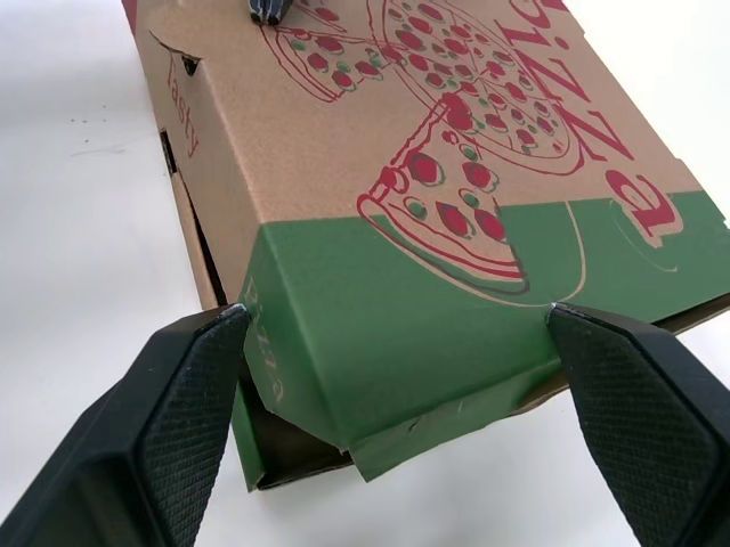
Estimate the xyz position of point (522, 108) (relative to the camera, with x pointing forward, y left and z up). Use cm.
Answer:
(16.4, -5.7, 6.1)

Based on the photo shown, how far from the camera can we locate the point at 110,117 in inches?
8.96

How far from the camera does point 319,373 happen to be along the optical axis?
0.082 metres

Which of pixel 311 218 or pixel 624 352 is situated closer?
pixel 624 352

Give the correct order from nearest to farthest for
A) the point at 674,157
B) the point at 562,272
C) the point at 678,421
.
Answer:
the point at 678,421 → the point at 562,272 → the point at 674,157

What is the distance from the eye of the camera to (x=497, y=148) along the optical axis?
0.142m

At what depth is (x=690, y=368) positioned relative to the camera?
0.066 m

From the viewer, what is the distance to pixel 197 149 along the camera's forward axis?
128mm

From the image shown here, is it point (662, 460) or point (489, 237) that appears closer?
point (662, 460)

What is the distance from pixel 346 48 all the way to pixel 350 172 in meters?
0.055

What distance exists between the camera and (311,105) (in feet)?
0.382

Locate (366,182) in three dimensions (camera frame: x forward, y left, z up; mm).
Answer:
(108, 0, 22)

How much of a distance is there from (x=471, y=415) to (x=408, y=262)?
0.040m

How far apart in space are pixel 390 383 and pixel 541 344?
0.040m

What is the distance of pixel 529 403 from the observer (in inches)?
5.05

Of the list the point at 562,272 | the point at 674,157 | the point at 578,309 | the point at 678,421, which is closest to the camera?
the point at 678,421

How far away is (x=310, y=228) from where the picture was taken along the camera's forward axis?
3.76 inches

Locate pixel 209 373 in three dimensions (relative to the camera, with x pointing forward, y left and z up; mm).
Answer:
(78, 28, -17)

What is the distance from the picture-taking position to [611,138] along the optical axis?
0.595ft

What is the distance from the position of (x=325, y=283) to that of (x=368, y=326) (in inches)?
0.49

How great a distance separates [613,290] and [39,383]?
0.206 m

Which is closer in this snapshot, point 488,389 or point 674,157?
point 488,389

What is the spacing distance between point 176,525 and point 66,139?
22.0 cm
